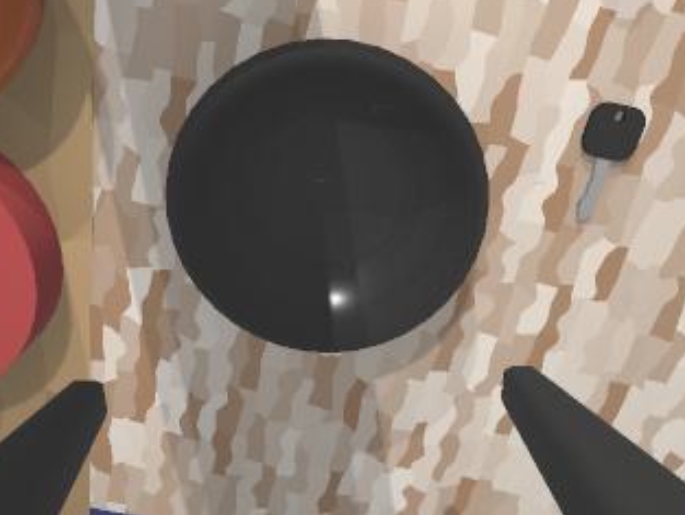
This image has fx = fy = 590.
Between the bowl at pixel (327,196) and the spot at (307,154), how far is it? Roughly 2 cm in a straight line.
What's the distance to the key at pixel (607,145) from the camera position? Close to 23 cm.
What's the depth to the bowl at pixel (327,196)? 24 cm or so.
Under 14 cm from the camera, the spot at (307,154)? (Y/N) N
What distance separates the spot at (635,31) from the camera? 22 cm or so.
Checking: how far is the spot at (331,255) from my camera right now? Somewhere near 24 cm.
